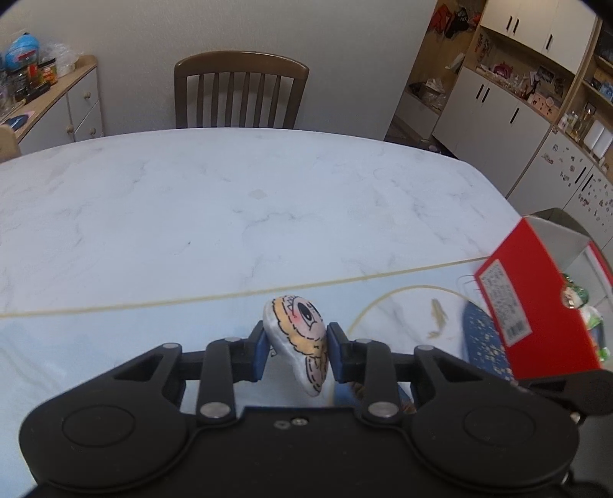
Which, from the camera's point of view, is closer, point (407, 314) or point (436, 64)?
point (407, 314)

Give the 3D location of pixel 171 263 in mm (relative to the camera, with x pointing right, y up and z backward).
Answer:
(-119, -2, -243)

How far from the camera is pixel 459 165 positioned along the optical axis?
1.815 ft

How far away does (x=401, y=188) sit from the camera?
1.348 feet

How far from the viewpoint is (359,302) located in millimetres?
262

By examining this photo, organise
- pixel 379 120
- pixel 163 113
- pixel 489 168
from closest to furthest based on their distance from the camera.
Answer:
pixel 163 113
pixel 379 120
pixel 489 168

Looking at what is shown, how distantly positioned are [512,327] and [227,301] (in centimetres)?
30.5

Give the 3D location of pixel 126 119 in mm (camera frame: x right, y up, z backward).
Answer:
(-664, 539, -833)

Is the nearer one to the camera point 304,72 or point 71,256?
point 71,256

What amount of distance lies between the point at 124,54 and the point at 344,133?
3.308 feet

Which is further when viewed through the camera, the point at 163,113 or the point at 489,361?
the point at 163,113

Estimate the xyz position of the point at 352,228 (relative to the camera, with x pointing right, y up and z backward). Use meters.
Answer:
(0.058, 0.038, -0.325)

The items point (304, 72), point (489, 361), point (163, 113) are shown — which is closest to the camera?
point (489, 361)

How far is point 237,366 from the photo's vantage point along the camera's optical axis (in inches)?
4.15

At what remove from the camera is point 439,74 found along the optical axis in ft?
6.88

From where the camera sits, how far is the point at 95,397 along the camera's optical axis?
0.05 meters

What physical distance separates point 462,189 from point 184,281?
499 millimetres

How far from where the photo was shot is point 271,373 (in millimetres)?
203

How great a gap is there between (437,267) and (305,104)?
39.42 inches

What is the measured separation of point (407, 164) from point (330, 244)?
28.2 cm

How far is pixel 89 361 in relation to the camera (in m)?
0.17

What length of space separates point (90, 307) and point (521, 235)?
0.43m

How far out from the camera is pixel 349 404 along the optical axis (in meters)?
0.20
